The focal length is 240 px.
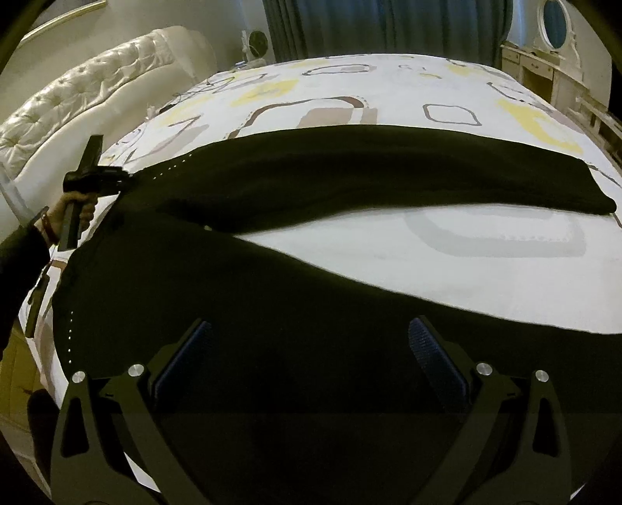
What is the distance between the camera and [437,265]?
0.523 ft

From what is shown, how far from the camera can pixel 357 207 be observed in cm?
20.7

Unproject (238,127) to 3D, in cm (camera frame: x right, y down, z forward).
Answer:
(-14.8, -24.7, 41.9)

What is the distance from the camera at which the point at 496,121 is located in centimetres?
30.5

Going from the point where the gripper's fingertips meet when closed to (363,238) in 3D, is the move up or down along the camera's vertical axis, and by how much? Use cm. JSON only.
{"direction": "up", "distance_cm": 4.7}

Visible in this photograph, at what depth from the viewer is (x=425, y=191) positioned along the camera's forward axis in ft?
0.666

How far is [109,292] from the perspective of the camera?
18.3 centimetres

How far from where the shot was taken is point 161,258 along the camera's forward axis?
0.190 m

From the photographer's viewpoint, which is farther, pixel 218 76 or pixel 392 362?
pixel 218 76

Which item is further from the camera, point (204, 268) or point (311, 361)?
point (204, 268)

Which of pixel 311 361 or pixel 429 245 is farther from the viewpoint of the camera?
pixel 429 245

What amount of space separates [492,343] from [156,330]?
0.779 feet

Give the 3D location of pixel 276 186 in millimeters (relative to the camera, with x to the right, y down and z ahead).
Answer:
(-35, -65, 234)

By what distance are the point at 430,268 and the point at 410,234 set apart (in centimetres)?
3.6

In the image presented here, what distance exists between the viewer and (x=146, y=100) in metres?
0.840

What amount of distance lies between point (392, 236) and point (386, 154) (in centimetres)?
10.2

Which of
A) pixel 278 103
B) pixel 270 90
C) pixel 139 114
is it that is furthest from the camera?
pixel 139 114

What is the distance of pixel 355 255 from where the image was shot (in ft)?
0.584

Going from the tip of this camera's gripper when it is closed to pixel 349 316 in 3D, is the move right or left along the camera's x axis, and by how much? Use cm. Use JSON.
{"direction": "right", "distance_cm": 2.2}

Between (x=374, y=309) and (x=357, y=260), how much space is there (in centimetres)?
4.4

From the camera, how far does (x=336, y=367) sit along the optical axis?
0.125 m

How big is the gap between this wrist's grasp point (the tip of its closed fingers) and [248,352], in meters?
0.049

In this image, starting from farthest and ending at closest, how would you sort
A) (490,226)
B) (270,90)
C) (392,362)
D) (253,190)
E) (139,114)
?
(139,114) > (270,90) > (253,190) > (490,226) > (392,362)

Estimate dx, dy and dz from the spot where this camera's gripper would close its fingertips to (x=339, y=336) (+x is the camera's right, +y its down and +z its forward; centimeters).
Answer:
(1.6, 1.4, 0.6)

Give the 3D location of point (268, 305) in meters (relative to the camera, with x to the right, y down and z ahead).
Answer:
(-0.029, 0.036, 0.154)

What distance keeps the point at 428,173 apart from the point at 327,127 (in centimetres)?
16.0

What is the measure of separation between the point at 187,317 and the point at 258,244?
85 mm
